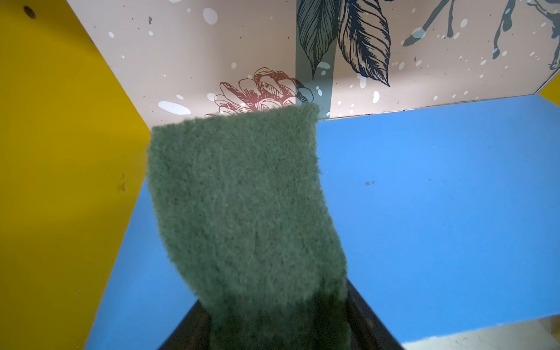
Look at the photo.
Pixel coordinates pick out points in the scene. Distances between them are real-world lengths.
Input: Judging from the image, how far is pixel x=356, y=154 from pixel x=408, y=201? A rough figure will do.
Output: roughly 0.06 m
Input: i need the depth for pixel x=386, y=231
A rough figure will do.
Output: roughly 0.16 m
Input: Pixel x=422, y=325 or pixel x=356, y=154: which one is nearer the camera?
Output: pixel x=422, y=325
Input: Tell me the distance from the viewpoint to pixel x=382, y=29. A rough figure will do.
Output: roughly 0.39 m
